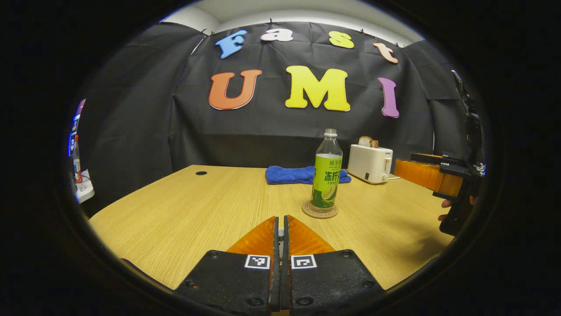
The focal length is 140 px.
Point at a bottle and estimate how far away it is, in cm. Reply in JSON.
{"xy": [328, 152], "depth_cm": 26.5}
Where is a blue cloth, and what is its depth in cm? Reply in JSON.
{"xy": [281, 176], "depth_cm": 52.4}
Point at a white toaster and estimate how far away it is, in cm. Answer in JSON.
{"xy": [369, 167], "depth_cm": 46.7}
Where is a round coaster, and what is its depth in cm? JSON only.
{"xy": [320, 213], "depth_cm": 29.2}
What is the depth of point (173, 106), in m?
0.63
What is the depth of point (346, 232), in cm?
21.7
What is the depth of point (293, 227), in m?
0.12
